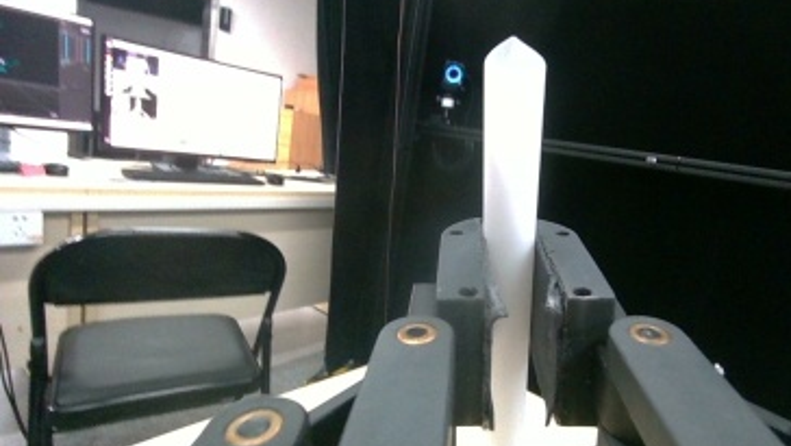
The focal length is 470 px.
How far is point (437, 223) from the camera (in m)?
1.79
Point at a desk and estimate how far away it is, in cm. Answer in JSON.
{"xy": [164, 192], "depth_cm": 144.3}
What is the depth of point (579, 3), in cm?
139.5
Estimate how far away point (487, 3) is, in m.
1.61
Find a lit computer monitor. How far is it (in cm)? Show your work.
Location: (192, 105)
Edges: (185, 153), (194, 58)
Size in the image = √((194 - 185)² + (153 - 58)²) = 95 px
Physical size ≈ 34.3 cm
Depth = focal length × physical size / size in the image = 470 × 34.3 / 95 = 169.7 cm
